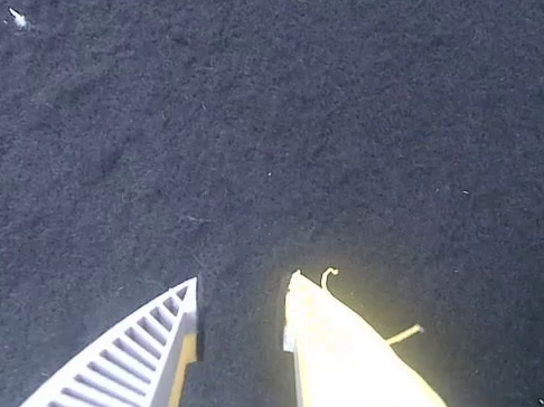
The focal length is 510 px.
Point (347, 17) sits 225mm from the camera.
The estimated depth of point (47, 300) from the camera is 164mm.
Point (270, 17) is farther from the camera than point (246, 293) by 53mm.
